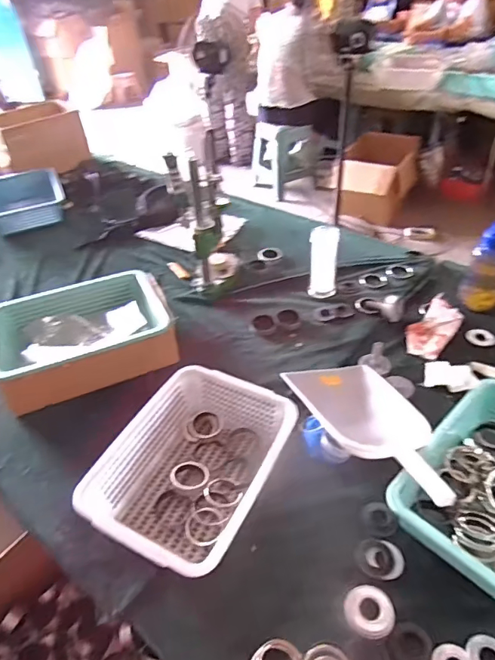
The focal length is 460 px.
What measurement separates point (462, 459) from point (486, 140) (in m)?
2.167

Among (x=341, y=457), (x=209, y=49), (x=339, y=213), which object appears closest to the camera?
(x=341, y=457)

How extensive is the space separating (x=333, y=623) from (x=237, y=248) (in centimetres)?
102.3

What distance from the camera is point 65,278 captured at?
1316 mm

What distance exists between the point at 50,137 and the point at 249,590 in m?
1.795

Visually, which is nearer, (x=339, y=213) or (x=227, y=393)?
(x=227, y=393)

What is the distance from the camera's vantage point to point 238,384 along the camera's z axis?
89.0cm

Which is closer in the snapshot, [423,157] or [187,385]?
[187,385]

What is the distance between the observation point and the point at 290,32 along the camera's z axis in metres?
2.460

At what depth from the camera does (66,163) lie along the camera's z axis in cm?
188.2

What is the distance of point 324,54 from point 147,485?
2057 mm

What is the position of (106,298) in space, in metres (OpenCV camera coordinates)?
(-0.344, -0.076, 1.114)

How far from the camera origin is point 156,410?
0.861 metres

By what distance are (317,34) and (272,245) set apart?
1259mm

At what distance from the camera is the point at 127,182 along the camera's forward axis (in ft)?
5.754

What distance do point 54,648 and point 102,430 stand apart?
568 mm

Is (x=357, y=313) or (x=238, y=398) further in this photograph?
(x=357, y=313)

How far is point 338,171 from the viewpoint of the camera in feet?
7.814

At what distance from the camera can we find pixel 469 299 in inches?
47.05

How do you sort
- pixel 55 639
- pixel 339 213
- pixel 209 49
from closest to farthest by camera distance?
pixel 55 639 → pixel 209 49 → pixel 339 213

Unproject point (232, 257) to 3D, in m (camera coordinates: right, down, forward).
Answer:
(-0.045, -0.208, 1.323)

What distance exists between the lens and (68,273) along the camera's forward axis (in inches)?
52.42

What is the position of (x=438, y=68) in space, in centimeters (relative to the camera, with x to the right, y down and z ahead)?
(101.2, -138.9, 243.9)
